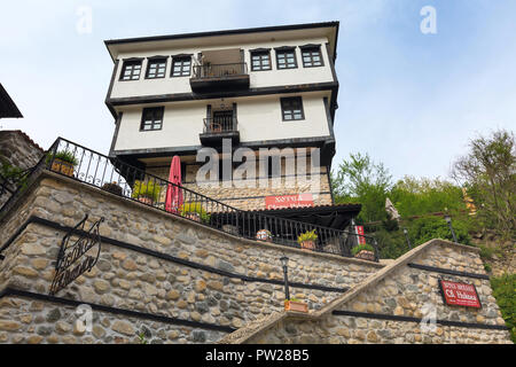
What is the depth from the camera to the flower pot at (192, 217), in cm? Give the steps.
Edge pixels: (184, 213), (201, 218)
True size across the line of sight: about 42.7 cm
Size in pixels = sqrt((201 - 184)^2 + (218 - 213)^2) = 18 px
Focal length: about 320 px
Distance from the camera = focal length * true size / size in pixels = 320 * 42.7 / 18 = 759.1 cm
